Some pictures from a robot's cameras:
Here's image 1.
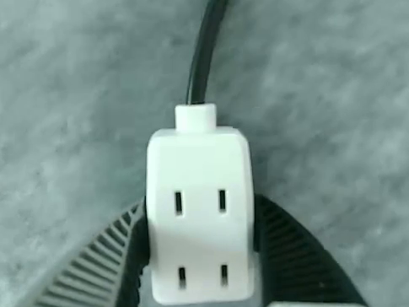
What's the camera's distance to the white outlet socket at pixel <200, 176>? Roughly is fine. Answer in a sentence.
The distance from the camera to the white outlet socket at pixel <200, 176> comes out to 10 centimeters.
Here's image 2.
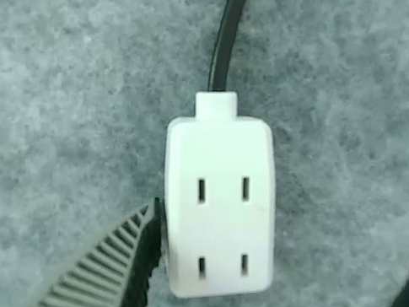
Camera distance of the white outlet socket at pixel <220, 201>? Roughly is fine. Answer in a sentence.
Looking through the camera, the white outlet socket at pixel <220, 201> is about 10 centimeters away.
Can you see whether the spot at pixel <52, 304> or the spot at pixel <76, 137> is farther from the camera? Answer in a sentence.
Depth comparison of the spot at pixel <52, 304> and the spot at pixel <76, 137>: the farther is the spot at pixel <76, 137>.
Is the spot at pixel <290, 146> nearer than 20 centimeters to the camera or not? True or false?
true
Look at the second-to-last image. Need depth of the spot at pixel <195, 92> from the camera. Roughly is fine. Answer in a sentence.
In camera coordinates, the spot at pixel <195, 92> has a depth of 10 centimeters.
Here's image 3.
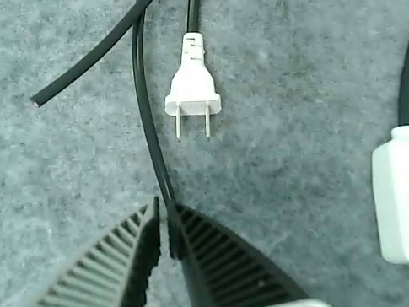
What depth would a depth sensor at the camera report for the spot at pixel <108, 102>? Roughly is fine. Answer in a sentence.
The distance from the camera to the spot at pixel <108, 102> is 16 centimeters.
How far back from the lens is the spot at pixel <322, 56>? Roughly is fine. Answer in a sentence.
The distance between the lens and the spot at pixel <322, 56> is 16 centimeters.
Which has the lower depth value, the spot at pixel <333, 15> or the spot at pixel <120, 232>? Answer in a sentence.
Weighing the spot at pixel <333, 15> against the spot at pixel <120, 232> for camera distance, the nearer is the spot at pixel <120, 232>.
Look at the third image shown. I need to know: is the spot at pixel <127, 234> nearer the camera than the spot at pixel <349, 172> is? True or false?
true
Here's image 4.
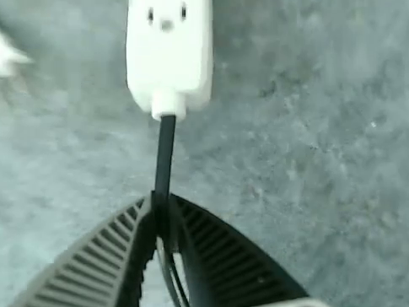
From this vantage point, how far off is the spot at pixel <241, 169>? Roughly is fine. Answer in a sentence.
Relative to the camera, the spot at pixel <241, 169> sits at a depth of 17 centimeters.
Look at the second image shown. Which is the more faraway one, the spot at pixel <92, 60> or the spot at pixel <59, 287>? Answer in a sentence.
Of the spot at pixel <92, 60> and the spot at pixel <59, 287>, the one farther from the camera is the spot at pixel <92, 60>.
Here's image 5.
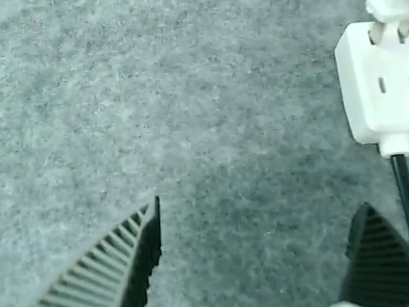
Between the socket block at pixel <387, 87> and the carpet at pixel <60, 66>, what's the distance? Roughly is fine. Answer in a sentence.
Between the socket block at pixel <387, 87> and the carpet at pixel <60, 66>, the distance is 12 centimeters.
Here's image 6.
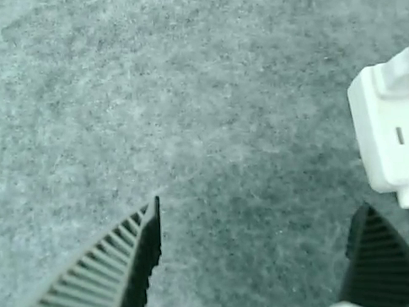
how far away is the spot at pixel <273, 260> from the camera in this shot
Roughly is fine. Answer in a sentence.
As far as I can tell, the spot at pixel <273, 260> is 13 centimeters from the camera.
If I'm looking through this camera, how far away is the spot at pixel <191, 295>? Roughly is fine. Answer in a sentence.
Seen from the camera, the spot at pixel <191, 295> lies at a depth of 13 centimeters.
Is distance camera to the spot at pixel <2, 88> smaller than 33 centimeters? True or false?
true
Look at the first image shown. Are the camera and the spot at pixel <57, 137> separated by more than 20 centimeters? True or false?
false
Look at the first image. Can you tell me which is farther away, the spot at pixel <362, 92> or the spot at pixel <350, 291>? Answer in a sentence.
Looking at the spot at pixel <362, 92> and the spot at pixel <350, 291>, the one further back is the spot at pixel <362, 92>.
